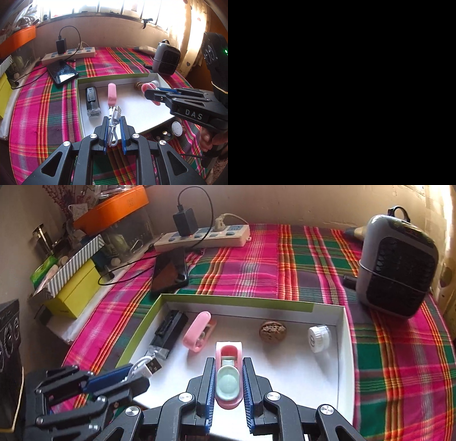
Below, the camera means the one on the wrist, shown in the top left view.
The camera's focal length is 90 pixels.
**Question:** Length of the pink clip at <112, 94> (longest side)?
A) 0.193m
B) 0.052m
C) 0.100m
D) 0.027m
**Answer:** B

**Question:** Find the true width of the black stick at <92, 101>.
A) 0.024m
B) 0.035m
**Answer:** A

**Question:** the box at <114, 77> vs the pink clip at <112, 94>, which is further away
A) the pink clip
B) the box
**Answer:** B

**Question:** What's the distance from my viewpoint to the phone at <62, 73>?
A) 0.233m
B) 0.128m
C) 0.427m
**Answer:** A

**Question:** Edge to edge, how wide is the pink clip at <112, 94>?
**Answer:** 0.018m.

